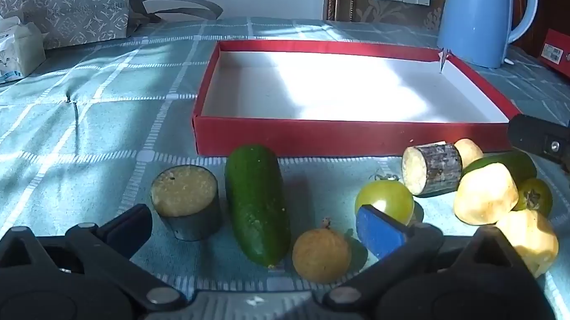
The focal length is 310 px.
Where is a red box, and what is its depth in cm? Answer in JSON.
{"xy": [293, 97], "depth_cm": 30.6}
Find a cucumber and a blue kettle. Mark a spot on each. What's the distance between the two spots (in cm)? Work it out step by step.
Cucumber: at (254, 179), depth ≈ 16.3 cm
Blue kettle: at (475, 23), depth ≈ 44.4 cm
Difference in the image plane ≈ 47.0 cm
Depth difference = 44.4 - 16.3 = 28.1 cm
Straight-line distance = √(difference in the image plane² + depth difference²) = √(47.0² + 28.1²) = 54.8 cm
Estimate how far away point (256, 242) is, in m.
0.140
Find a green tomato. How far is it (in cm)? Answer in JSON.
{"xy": [390, 196], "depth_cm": 15.5}
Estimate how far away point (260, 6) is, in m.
0.741
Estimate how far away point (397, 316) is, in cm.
4.9
